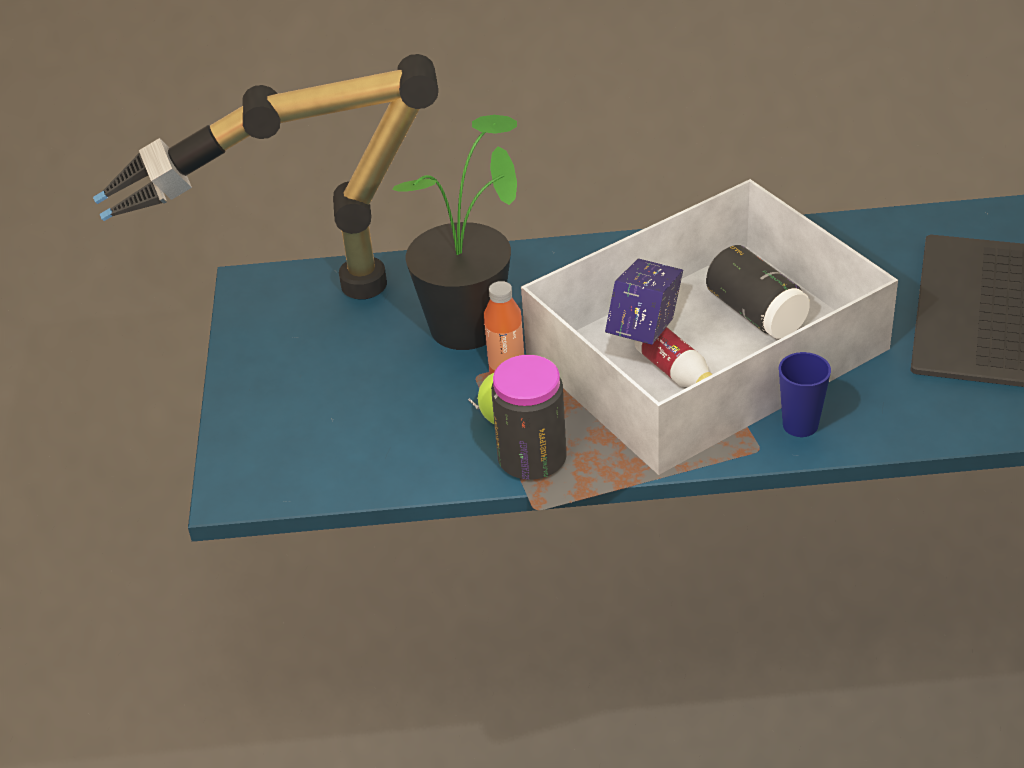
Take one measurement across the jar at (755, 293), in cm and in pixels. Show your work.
True size ≈ 7.8 cm
Opposite edges: (740, 314), (774, 269)
Apparent size = √((774 − 740)² + (314 − 269)²) = 56 px
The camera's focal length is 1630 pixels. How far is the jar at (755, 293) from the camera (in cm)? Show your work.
Distance = focal length × true size ÷ apparent size = 1630 × 7.8 ÷ 56 = 227.0 cm
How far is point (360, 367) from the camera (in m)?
2.274
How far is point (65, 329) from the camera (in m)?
3.506
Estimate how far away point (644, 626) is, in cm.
279.7
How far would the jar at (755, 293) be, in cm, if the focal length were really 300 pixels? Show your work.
Distance = focal length × true size ÷ apparent size = 300 × 7.8 ÷ 56 = 41.8 cm
